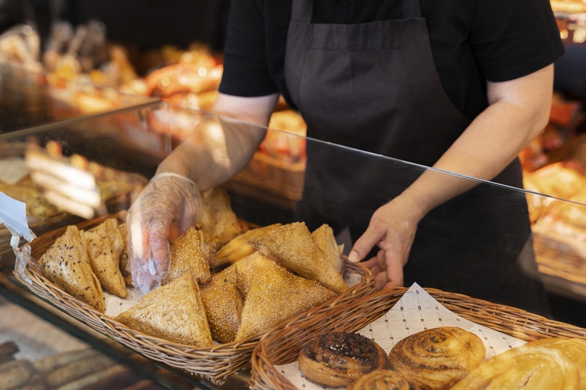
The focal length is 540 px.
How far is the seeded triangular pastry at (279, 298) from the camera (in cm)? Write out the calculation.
Opposite edges: (259, 254), (236, 341)
Actual size ≈ 13.4 cm
Apparent size = √((259 - 236)² + (341 - 254)²) = 90 px
Distance = focal length × actual size / apparent size = 540 × 13.4 / 90 = 80.4 cm
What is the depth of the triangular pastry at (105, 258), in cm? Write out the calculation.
Opposite edges: (107, 219), (122, 298)
Actual size ≈ 14.1 cm
Apparent size = √((122 - 107)² + (298 - 219)²) = 80 px
Distance = focal length × actual size / apparent size = 540 × 14.1 / 80 = 95.2 cm
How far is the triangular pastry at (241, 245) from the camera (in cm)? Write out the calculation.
Opposite edges: (210, 263), (280, 225)
Actual size ≈ 13.6 cm
Apparent size = √((280 - 210)² + (263 - 225)²) = 80 px
Distance = focal length × actual size / apparent size = 540 × 13.6 / 80 = 91.8 cm
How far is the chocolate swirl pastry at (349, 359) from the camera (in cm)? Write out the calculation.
Opposite edges: (303, 374), (376, 342)
Actual size ≈ 9.6 cm
Apparent size = √((376 - 303)² + (374 - 342)²) = 80 px
Distance = focal length × actual size / apparent size = 540 × 9.6 / 80 = 64.8 cm
